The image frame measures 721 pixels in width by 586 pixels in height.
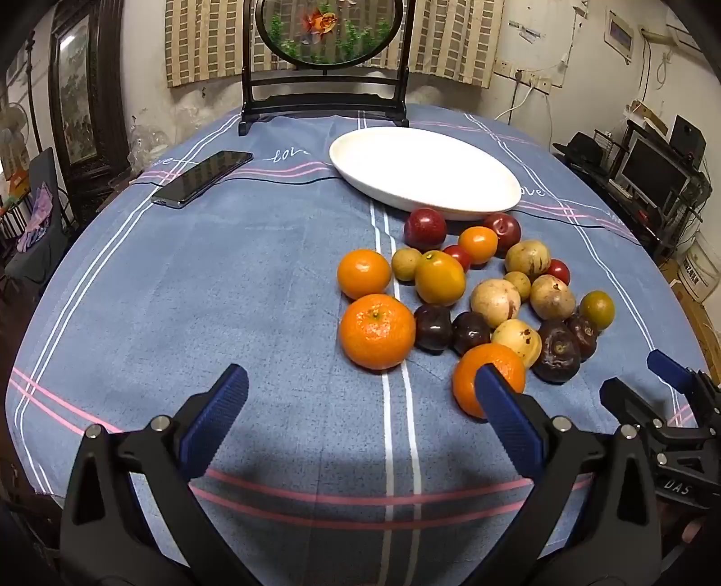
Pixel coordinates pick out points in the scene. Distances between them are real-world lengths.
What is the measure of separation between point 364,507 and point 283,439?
5.6 cm

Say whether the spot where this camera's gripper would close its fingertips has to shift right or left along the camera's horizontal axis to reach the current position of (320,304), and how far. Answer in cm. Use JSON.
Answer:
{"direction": "left", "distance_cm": 2.8}

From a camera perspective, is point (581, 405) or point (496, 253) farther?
point (496, 253)

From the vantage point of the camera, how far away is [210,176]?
1.031ft

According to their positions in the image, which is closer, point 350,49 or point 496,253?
point 496,253

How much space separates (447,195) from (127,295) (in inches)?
14.30

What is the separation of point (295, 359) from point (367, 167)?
0.276 metres

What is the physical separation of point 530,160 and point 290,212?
0.502 meters

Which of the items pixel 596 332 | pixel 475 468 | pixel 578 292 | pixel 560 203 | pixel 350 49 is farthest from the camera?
pixel 350 49

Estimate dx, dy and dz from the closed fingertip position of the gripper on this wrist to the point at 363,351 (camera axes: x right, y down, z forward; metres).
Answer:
(0.002, 0.001, 0.019)

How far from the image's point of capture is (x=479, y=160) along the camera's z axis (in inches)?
14.67

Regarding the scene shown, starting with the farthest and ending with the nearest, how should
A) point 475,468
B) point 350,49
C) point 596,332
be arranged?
point 350,49 → point 596,332 → point 475,468

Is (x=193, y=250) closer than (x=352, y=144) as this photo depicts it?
Yes

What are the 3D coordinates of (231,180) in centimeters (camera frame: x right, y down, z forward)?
(-16.8, -13.6, 31.5)

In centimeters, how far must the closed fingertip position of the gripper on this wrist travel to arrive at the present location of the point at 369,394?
3.6

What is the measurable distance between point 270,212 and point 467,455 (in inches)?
10.64

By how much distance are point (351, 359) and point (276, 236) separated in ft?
0.455

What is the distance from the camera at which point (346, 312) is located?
16.0cm

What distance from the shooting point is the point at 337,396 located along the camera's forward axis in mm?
150

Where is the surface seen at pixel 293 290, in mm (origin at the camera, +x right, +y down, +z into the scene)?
(-50, 3, 202)

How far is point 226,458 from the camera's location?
0.113 m

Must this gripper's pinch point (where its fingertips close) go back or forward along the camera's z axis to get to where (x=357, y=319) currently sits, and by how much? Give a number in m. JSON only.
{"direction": "forward", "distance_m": 0.023}

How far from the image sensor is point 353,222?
10.31 inches

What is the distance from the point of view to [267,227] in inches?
9.94

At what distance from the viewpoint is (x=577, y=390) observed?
0.500ft

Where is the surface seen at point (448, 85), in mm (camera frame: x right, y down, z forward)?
(392, -893, 956)

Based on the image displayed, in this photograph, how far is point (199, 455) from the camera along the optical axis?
61 mm
